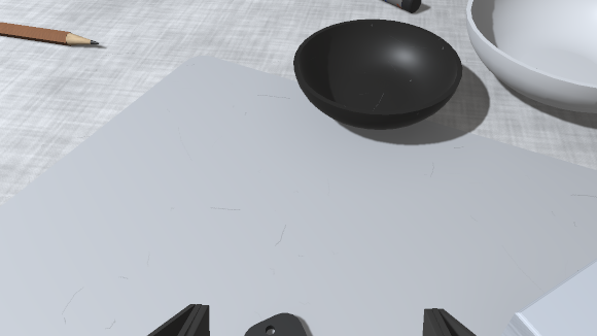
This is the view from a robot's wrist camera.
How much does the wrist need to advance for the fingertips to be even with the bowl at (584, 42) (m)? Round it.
Approx. 0.22 m.
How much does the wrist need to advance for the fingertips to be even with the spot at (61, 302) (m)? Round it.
Approx. 0.07 m.
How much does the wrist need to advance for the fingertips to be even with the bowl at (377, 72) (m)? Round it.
Approx. 0.20 m.
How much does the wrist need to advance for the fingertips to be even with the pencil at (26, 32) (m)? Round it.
Approx. 0.24 m.
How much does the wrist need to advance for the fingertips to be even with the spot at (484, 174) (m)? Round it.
Approx. 0.12 m.
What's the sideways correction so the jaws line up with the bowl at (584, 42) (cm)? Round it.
Right: 20 cm.
